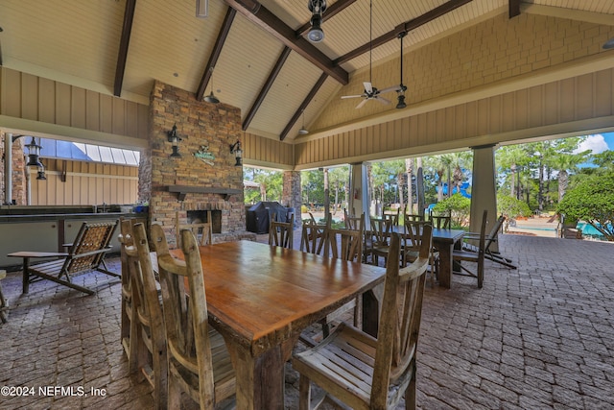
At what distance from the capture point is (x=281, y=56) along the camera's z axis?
6.54 meters

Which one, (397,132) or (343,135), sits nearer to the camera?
(397,132)

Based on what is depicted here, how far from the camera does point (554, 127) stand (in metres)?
4.82

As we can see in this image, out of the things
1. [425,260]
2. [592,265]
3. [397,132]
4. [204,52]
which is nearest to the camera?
[425,260]

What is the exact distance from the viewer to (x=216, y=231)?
6953 mm

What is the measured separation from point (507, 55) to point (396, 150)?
305 centimetres

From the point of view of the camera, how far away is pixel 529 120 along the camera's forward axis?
5086 mm

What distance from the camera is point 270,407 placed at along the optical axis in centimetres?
103

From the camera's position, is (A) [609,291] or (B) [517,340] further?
(A) [609,291]

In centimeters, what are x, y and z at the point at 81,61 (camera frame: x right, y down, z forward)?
(-474, -300, 495)

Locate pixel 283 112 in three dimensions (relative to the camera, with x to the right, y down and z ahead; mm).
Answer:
(-833, -3264, 8375)

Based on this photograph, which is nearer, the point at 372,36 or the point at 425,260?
the point at 425,260

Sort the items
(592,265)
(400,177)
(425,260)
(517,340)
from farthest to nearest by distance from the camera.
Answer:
(400,177) → (592,265) → (517,340) → (425,260)

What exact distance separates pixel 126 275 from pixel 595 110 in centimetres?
776

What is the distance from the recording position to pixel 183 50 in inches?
215

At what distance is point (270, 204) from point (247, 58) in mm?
4748

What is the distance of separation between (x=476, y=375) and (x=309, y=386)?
1.36 meters

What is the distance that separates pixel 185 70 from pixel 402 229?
628 cm

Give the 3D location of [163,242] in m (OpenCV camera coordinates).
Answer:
(-0.64, 0.17, 1.06)

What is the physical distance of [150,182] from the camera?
5.63m

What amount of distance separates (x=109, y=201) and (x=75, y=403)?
11557 mm

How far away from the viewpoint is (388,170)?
1745cm

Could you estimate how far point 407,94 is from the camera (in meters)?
6.71
